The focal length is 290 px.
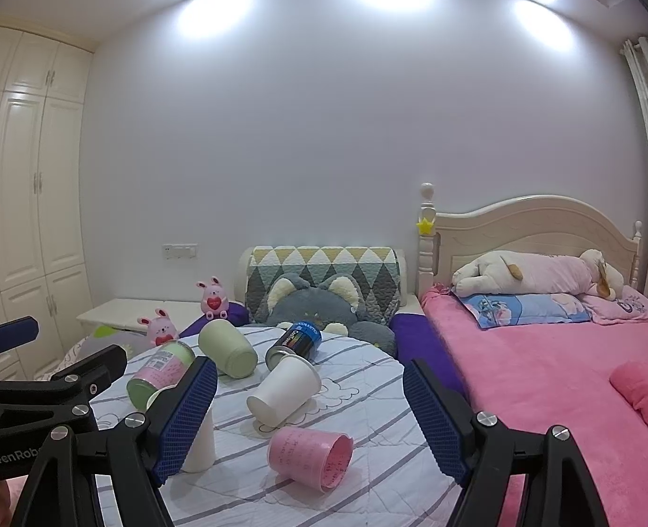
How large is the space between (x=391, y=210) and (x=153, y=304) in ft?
4.59

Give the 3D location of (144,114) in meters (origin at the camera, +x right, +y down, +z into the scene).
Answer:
(-1.024, -0.895, 1.299)

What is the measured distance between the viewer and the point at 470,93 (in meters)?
1.10

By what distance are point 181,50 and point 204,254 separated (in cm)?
123.9

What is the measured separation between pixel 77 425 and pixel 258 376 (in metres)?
0.40

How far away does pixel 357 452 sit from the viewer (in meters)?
0.27

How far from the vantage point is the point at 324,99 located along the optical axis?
3.925ft

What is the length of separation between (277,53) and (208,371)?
1539mm

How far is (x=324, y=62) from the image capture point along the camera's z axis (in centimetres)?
115.5

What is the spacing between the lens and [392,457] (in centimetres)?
26.1

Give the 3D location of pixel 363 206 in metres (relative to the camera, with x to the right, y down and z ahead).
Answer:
(0.178, -0.256, 1.283)

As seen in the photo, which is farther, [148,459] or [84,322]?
[84,322]

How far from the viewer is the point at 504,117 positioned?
3.603ft

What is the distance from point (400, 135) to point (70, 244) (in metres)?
2.12

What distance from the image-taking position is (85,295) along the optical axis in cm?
156.1

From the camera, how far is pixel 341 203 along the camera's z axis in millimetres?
1292

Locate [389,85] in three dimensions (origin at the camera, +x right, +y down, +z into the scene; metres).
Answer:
(0.313, -0.830, 1.144)

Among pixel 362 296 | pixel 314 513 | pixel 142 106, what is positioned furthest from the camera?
pixel 142 106

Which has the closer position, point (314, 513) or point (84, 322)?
point (314, 513)

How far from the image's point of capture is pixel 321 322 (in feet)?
3.36

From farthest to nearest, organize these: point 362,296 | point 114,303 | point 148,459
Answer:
point 114,303, point 362,296, point 148,459

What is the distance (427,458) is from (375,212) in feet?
3.69

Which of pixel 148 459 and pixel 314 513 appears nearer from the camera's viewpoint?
pixel 148 459
